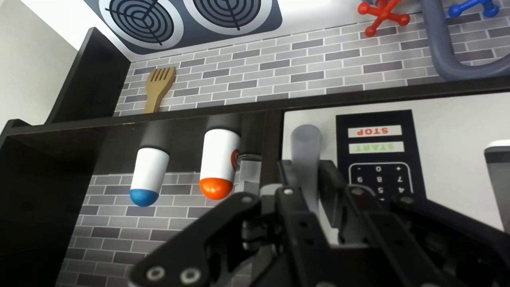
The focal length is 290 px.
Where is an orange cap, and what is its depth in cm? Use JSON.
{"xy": [215, 186], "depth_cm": 23.7}
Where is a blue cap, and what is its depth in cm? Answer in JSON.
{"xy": [144, 197], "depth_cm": 29.0}
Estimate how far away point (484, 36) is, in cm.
32.7
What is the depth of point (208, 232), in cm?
9.9
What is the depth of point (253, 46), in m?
0.428
